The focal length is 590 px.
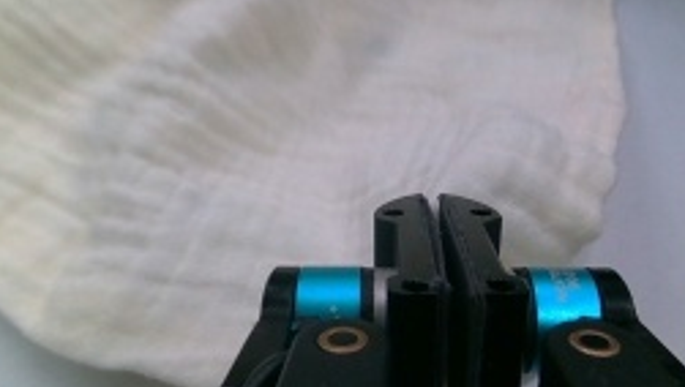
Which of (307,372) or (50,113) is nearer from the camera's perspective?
(307,372)

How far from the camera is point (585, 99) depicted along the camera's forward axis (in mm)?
177

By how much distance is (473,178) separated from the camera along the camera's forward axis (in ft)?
0.49

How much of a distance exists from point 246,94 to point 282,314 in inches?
3.89

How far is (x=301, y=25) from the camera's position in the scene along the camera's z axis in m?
0.18

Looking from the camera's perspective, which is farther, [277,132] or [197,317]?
[277,132]

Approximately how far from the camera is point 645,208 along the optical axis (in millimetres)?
173

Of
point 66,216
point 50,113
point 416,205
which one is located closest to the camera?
point 416,205

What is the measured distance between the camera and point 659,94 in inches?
7.94

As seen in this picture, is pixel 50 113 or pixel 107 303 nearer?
pixel 107 303

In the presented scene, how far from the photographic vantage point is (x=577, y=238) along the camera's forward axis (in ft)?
0.51

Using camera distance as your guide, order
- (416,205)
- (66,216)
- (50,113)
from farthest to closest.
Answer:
(50,113), (66,216), (416,205)

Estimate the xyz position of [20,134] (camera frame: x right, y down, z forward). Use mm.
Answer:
(-81, -15, 154)

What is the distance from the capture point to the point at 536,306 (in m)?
0.08

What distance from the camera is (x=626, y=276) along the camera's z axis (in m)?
0.16

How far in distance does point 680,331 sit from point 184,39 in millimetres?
156

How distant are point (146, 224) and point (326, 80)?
0.07m

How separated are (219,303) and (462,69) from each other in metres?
0.10

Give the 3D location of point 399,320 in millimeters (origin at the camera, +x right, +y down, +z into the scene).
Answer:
(8, 17, 79)

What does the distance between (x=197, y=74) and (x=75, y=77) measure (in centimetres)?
3.3

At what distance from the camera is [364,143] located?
16.7 cm

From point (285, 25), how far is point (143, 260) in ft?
0.27

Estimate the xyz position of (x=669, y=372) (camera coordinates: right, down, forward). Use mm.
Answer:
(39, 21, 68)
